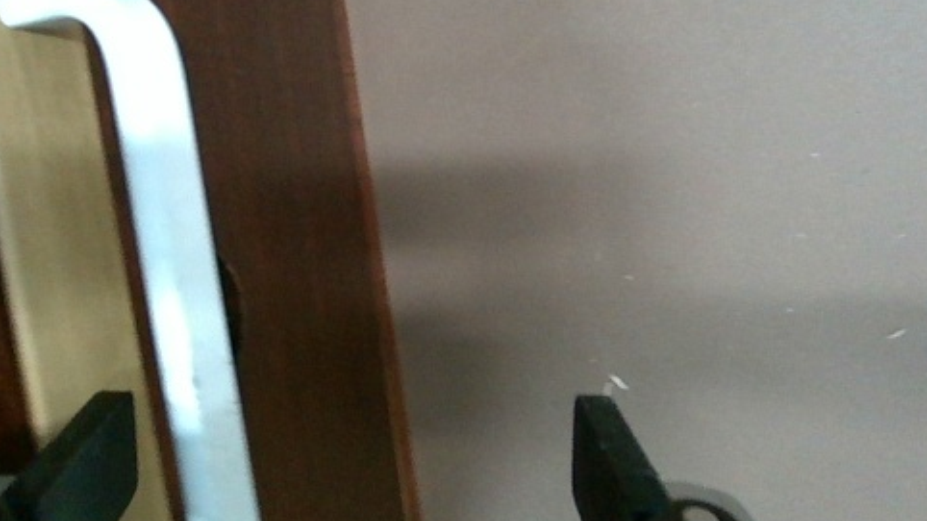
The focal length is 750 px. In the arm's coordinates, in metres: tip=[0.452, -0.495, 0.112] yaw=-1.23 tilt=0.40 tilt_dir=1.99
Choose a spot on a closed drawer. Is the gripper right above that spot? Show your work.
Closed drawer: at (31, 125)
Spot straight below the gripper: (502, 282)
Error right in the picture ≈ -0.057 m
Error up in the picture ≈ 0.070 m
Picture right, in the arm's axes = (cos(yaw), sin(yaw)) = (cos(-1.23), sin(-1.23)) = (0.334, -0.942)
Picture up, in the arm's axes = (-sin(yaw), cos(yaw)) = (0.942, 0.334)
Move = error right · picture right + error up · picture up = -0.057 · (0.334, -0.942) + 0.070 · (0.942, 0.334) = (0.047, 0.077) m
Target = tip + move = (0.452, -0.495) + (0.047, 0.077) = (0.499, -0.418) m
Length of the move = √(0.047² + 0.077²) = 0.090 m
Lined up (within 0.02 m)? 0.090 ≥ 0.02, so no
